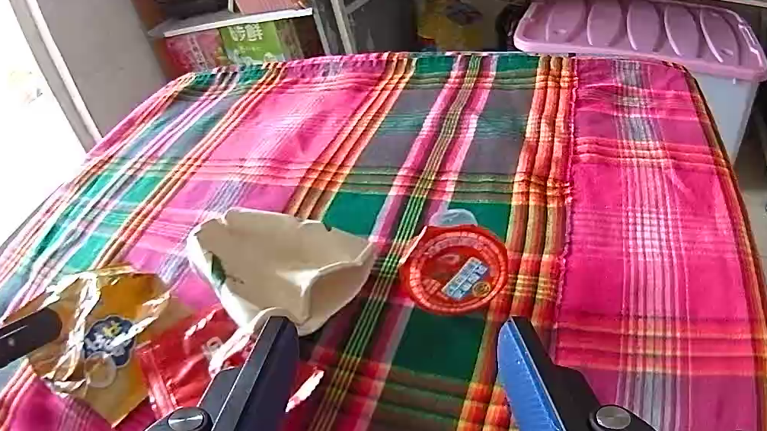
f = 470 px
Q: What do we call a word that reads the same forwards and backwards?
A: It is called a palindrome.
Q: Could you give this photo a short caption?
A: A gripper reaches toward crumpled wrappers and used containers on a bright checked cloth.
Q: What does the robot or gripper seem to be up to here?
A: It looks to be picking up or clearing away empty wrappers and containers.
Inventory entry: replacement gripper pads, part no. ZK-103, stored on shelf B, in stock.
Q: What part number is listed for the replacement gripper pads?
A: ZK-103
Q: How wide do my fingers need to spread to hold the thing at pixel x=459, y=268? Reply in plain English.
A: To fit around the thing at pixel x=459, y=268, the fingers should spread 4.8 centimetres.
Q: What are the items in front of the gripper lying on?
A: A colorful plaid cloth
